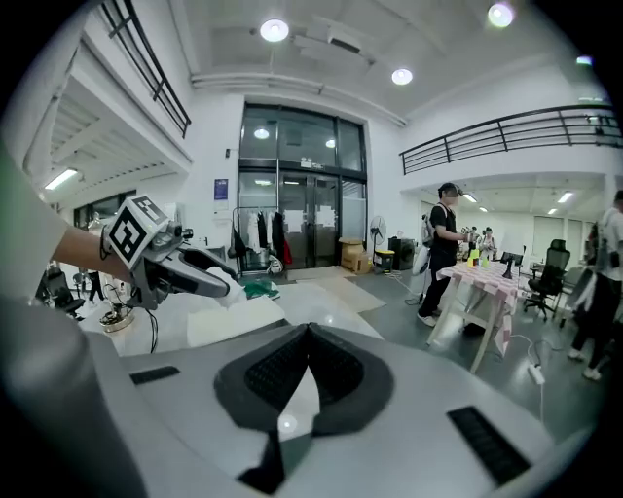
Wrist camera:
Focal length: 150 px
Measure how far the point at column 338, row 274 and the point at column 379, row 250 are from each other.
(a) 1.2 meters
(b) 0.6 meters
a
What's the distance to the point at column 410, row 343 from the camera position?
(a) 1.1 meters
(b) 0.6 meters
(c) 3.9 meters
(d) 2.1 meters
a
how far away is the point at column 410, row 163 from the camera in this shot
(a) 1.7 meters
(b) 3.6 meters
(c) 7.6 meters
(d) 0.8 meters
b
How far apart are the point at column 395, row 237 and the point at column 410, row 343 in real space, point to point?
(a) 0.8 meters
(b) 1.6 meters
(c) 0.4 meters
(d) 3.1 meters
d
